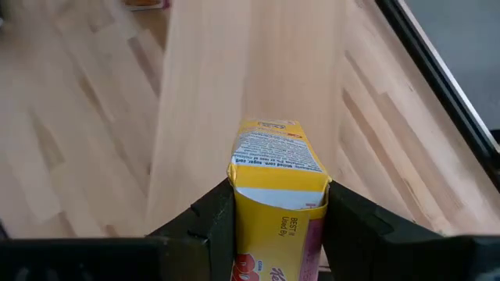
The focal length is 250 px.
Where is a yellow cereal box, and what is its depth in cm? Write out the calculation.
Location: (280, 179)
Opposite edges: (236, 200), (326, 200)
Apparent span = 326 - 236 = 90 px
Physical span ≈ 3.1 cm
Distance from the camera = focal length · physical span / apparent span = 250 · 3.1 / 90 = 8.6 cm
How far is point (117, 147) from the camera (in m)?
0.418
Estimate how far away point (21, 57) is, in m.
0.430
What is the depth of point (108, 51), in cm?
43.1
